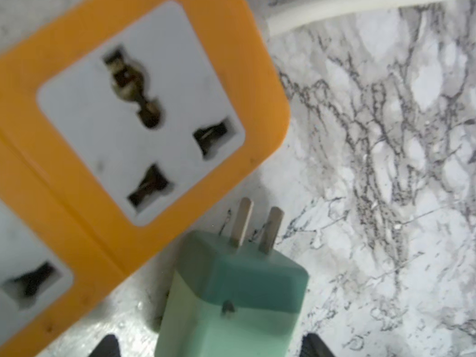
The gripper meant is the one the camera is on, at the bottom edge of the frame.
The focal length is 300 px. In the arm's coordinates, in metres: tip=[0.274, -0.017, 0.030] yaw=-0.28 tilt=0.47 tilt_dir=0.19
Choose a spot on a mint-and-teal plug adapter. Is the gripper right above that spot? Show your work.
Mint-and-teal plug adapter: pixel (230, 324)
Spot straight below the gripper: (204, 348)
Gap right in the picture ~ 0.007 m
Gap up in the picture ~ 0.009 m
Picture right, in the arm's axes = (cos(yaw), sin(yaw)) = (cos(-0.28), sin(-0.28)) = (0.961, -0.276)
Picture up, in the arm's axes = (-sin(yaw), cos(yaw)) = (0.276, 0.961)
Move = gap right * picture right + gap up * picture up = 0.007 * (0.961, -0.276) + 0.009 * (0.276, 0.961) = (0.009, 0.007) m
Target = tip + move = (0.274, -0.017) + (0.009, 0.007) = (0.283, -0.010) m
Distance to move = sqrt(0.009**2 + 0.007**2) = 0.011 m
Lined up (within 0.02 m)? 0.011 < 0.02, so yes
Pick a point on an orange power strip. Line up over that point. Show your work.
Orange power strip: pixel (23, 163)
Spot straight below the gripper: (204, 348)
Gap right in the picture ~ -0.040 m
Gap up in the picture ~ 0.061 m
Picture right, in the arm's axes = (cos(yaw), sin(yaw)) = (cos(-0.28), sin(-0.28)) = (0.961, -0.276)
Picture up, in the arm's axes = (-sin(yaw), cos(yaw)) = (0.276, 0.961)
Move = gap right * picture right + gap up * picture up = -0.040 * (0.961, -0.276) + 0.061 * (0.276, 0.961) = (-0.022, 0.070) m
Target = tip + move = (0.274, -0.017) + (-0.022, 0.070) = (0.252, 0.053) m
Distance to move = sqrt((-0.022)**2 + 0.070**2) = 0.073 m
Lined up to begin with (within 0.02 m)? 0.073 >= 0.02, so no
